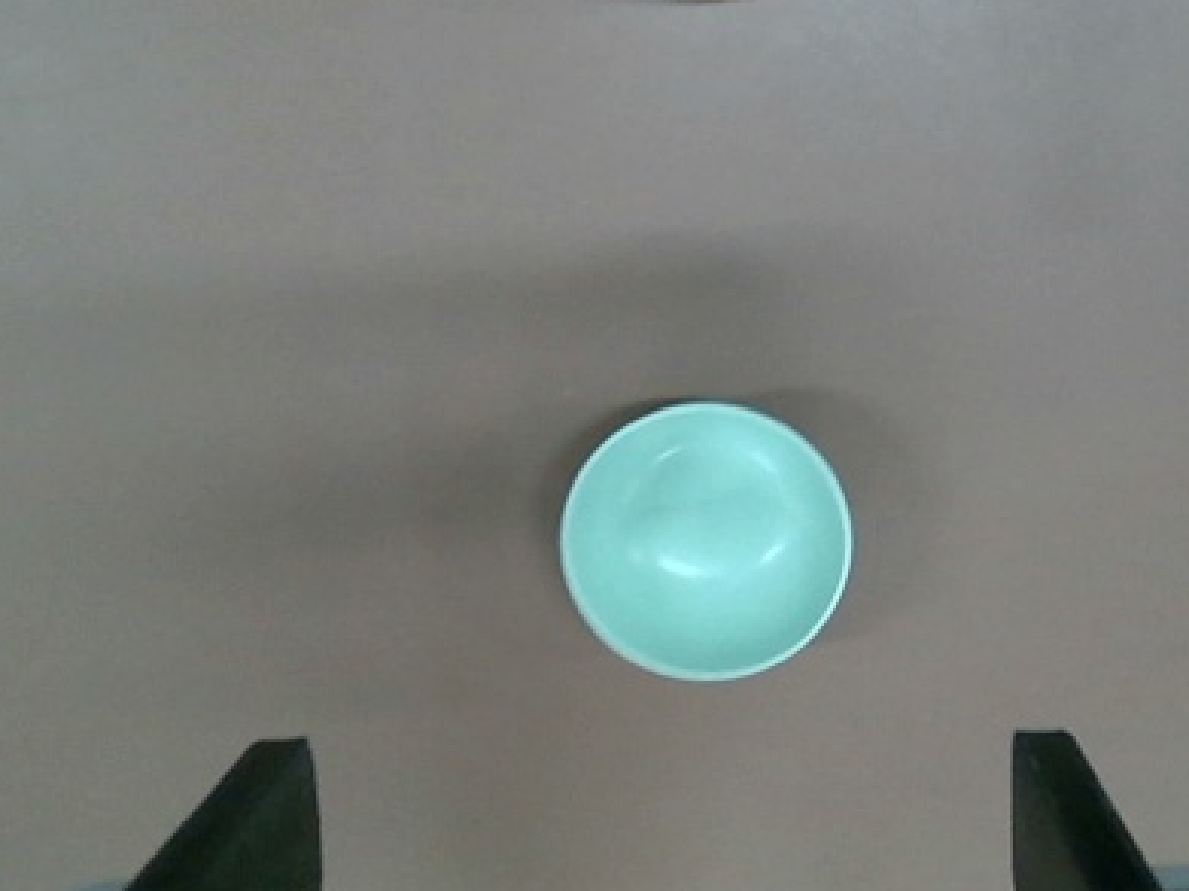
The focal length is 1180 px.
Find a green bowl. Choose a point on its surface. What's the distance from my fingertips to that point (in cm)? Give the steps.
Where the fingertips would meet: pixel (666, 755), depth ≈ 16.4 cm
Green bowl: pixel (707, 521), depth ≈ 58.9 cm
Forward = object depth - fingertip depth = 58.9 - 16.4 = 42.5 cm
Right of the fingertips ≈ -0.8 cm
Down from the fingertips ≈ 3.7 cm
Straight-line distance = sqrt(forward^2 + right^2 + down^2) = sqrt(42.5^2 + (-0.8)^2 + 3.7^2) = 42.7 cm
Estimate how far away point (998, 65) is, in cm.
55.1
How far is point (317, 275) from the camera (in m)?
0.57
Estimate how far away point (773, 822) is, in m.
0.62
